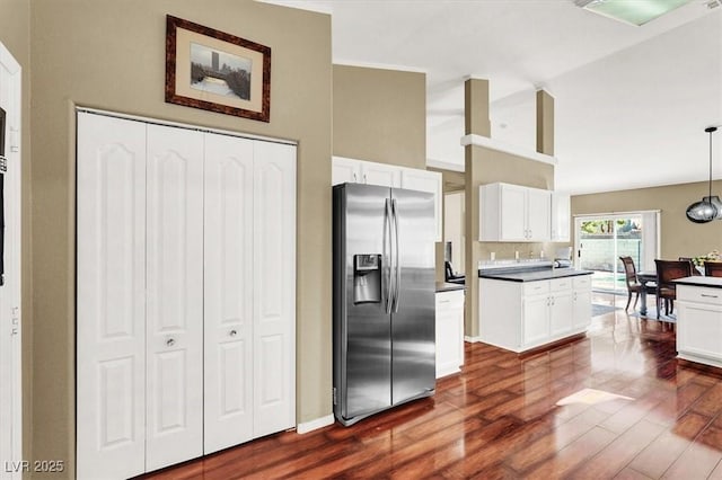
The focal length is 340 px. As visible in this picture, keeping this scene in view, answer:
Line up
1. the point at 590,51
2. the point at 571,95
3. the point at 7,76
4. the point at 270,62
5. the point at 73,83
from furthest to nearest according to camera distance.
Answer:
the point at 571,95 > the point at 590,51 > the point at 270,62 > the point at 73,83 > the point at 7,76

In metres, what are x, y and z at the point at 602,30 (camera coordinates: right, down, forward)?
(2.37, -2.05, 3.37)

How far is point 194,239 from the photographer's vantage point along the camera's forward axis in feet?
6.97

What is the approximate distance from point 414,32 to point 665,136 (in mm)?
5434

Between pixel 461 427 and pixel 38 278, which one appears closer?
pixel 38 278

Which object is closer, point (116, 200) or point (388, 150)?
point (116, 200)

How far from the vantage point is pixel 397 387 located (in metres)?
2.74

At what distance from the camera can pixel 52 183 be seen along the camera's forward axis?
5.65 feet

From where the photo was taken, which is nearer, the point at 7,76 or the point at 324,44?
the point at 7,76

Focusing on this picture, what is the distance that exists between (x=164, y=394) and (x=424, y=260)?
205 cm

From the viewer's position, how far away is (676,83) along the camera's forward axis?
4.36 meters

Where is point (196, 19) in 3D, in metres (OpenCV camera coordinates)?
(-1.00, -1.35, 2.10)

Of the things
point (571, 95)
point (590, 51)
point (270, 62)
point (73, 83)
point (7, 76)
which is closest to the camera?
point (7, 76)

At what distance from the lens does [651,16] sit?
3.04m

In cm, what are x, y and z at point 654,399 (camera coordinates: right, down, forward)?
(251, 136, 293)

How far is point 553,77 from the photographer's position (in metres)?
4.47

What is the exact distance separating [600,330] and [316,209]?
16.5 ft

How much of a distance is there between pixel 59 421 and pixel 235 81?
2.13 meters

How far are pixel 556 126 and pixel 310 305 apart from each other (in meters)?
5.70

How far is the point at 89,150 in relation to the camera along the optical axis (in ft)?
6.02

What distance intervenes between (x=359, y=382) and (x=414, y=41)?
3.20m

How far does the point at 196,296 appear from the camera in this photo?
2133mm

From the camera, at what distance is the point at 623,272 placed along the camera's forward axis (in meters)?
9.16
